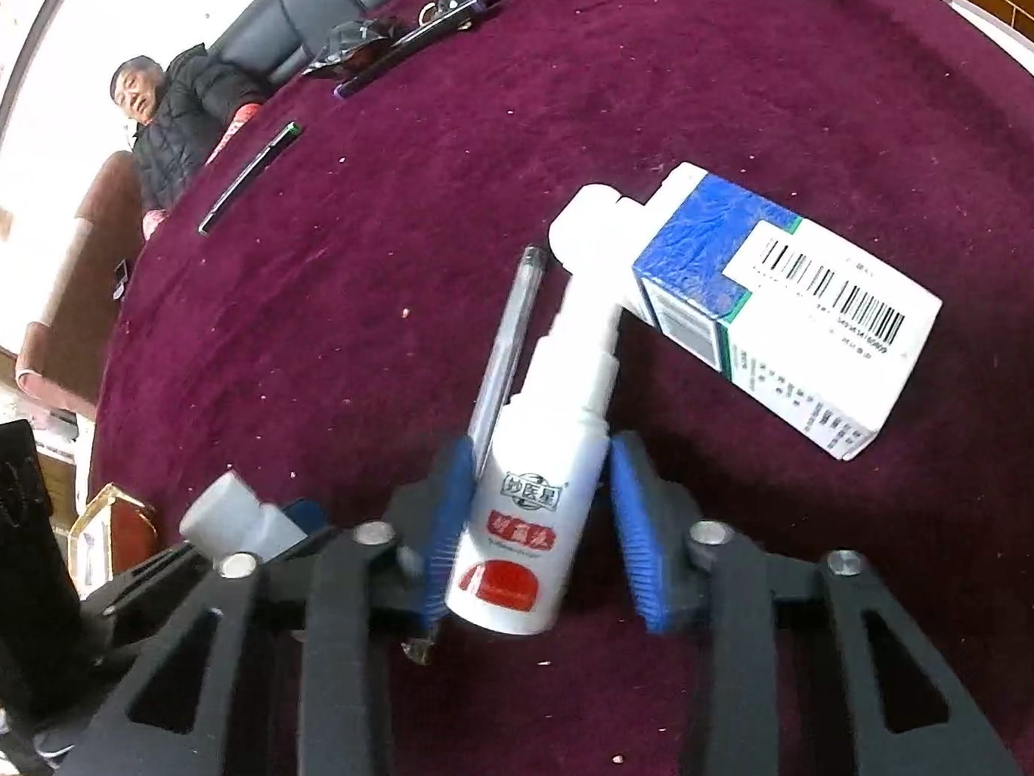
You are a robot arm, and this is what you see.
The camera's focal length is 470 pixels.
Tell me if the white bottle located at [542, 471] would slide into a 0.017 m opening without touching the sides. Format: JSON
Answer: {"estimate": false}
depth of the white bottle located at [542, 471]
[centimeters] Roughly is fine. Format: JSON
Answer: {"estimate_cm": 11}
